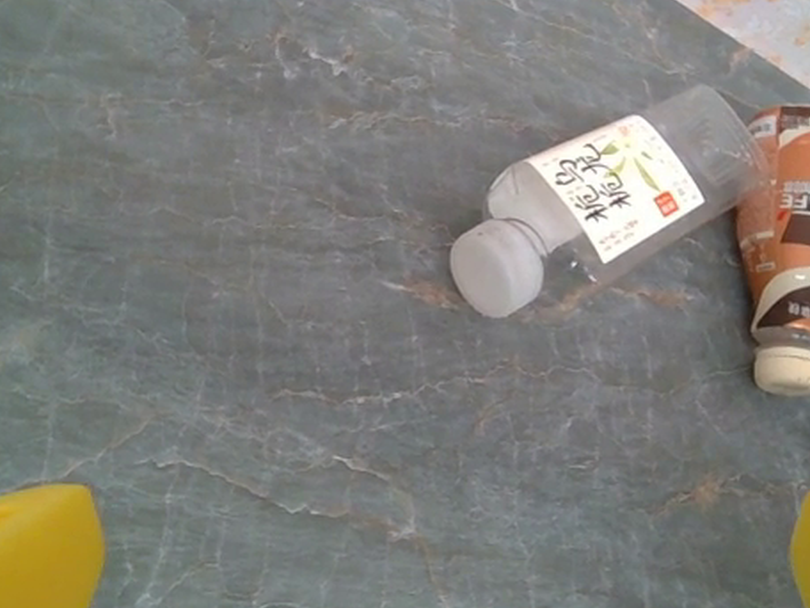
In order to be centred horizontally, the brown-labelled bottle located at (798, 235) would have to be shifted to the left.
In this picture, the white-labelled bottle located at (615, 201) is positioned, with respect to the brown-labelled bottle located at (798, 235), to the left.
